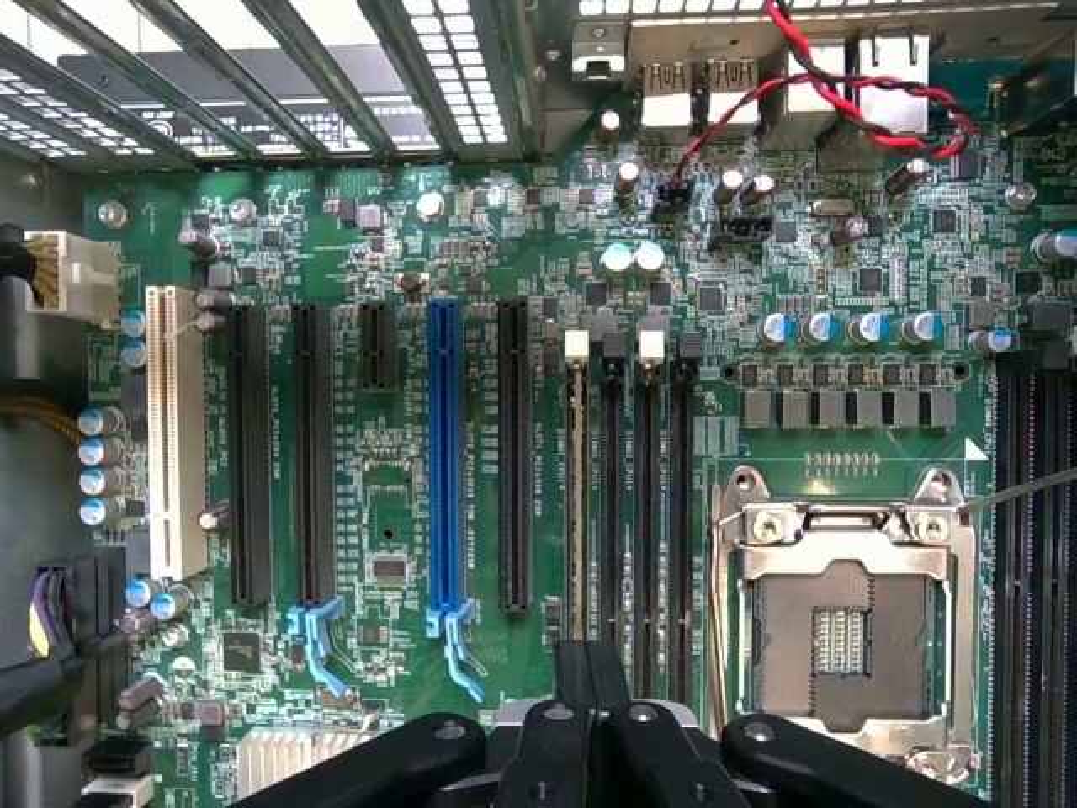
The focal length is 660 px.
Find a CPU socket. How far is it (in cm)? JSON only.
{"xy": [842, 625], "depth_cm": 19.3}
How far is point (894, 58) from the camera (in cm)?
16.1
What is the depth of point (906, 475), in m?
0.193
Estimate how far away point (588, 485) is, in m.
0.197
